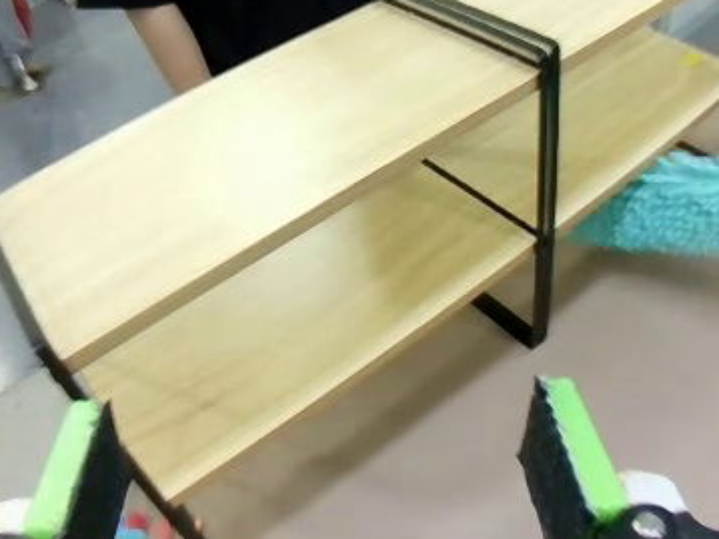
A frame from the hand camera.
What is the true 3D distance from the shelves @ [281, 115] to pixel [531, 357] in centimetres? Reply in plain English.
39.4 cm or so.
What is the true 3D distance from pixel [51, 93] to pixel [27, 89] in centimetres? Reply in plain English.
16.7 cm or so.
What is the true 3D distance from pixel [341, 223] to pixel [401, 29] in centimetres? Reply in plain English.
20.2 cm or so.
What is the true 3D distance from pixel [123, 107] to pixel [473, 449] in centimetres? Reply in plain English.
243.0 cm or so.
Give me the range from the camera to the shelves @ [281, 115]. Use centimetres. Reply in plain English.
53.2 cm.
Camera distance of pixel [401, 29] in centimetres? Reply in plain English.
Pixel [401, 29] sits about 59.4 cm away.
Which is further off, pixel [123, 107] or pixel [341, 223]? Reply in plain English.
That would be pixel [123, 107].
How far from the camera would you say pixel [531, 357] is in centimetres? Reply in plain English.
Close to 76.0 cm.
